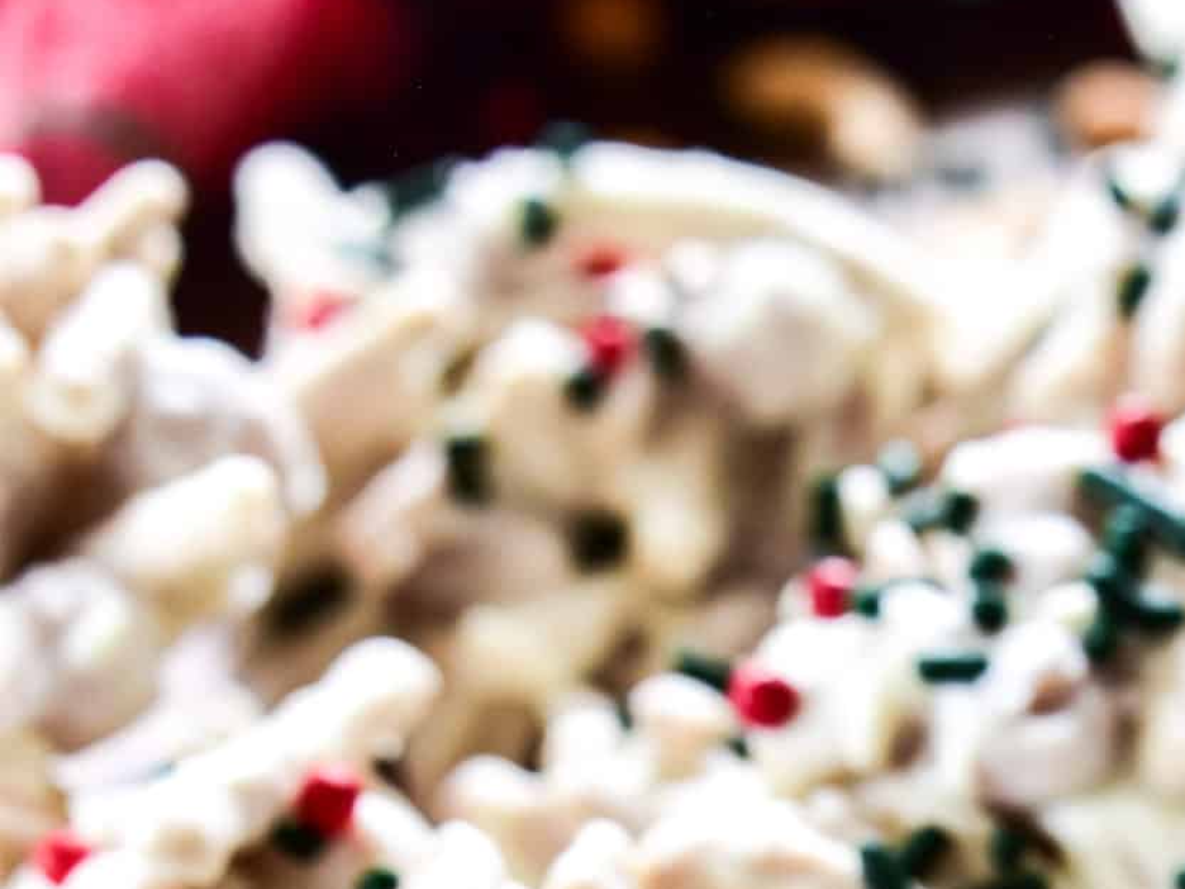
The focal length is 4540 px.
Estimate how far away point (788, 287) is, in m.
0.338
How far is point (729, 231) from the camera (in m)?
0.344
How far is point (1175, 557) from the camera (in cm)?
30.9
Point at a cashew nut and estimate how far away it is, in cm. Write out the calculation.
Pixel: (826, 106)
Edges: (728, 61), (917, 146)
Size in pixels = √((917 − 728)² + (146 − 61)²) = 207 px
Actual size ≈ 2.0 cm
Distance = focal length × actual size / size in pixels = 4540 × 2.0 / 207 = 43.9 cm
